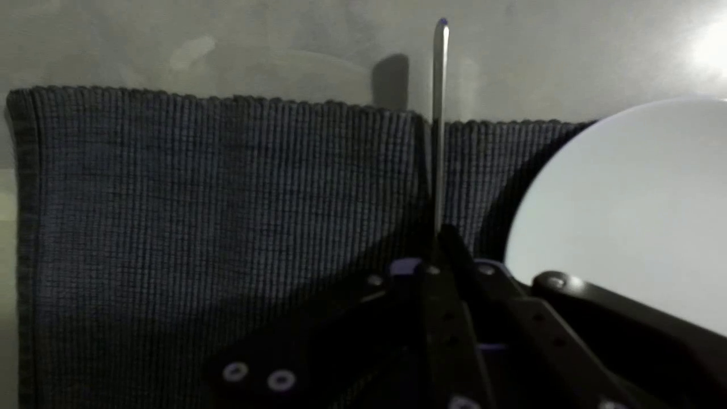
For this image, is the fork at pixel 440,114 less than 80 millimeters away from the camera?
no
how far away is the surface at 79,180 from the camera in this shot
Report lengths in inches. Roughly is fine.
I'd say 7 inches.
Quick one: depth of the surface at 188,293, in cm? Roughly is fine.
Estimated at 18 centimeters.
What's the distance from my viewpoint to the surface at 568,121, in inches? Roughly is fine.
7 inches.
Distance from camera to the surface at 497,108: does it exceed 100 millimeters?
yes
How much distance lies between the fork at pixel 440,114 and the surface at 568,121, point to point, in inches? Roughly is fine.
About 2 inches.
